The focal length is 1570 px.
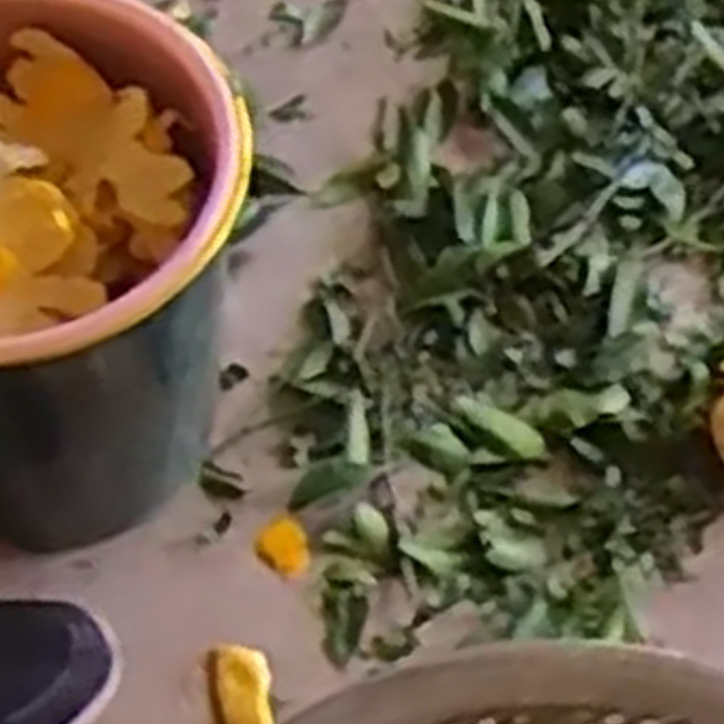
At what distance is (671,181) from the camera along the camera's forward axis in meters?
0.99

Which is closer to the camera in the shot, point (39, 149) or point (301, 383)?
point (39, 149)

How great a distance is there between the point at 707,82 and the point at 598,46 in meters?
0.07

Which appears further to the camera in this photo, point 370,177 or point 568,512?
point 370,177

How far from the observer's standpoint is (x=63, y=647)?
783 mm

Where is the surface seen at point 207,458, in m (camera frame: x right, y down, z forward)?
(-0.086, 0.053, 0.885)

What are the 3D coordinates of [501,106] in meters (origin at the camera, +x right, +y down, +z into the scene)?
(0.093, -0.169, 1.029)

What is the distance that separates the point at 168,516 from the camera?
869 mm

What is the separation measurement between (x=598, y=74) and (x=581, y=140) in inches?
2.04

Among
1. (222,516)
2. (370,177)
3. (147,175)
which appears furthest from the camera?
(370,177)

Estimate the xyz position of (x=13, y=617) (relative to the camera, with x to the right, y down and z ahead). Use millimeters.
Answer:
(-174, 126, 797)

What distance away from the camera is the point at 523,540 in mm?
866

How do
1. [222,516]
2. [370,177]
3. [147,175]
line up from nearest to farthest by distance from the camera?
[147,175], [222,516], [370,177]

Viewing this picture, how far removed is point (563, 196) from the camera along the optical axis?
98.4 cm

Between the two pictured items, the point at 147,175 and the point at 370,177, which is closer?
the point at 147,175

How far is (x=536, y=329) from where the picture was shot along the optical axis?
0.93 m

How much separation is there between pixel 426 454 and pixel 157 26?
11.64 inches

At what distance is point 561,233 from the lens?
0.97 m

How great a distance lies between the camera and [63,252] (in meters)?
0.72

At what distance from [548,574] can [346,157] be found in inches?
11.91

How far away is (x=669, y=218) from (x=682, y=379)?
0.12m

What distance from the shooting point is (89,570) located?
33.76 inches
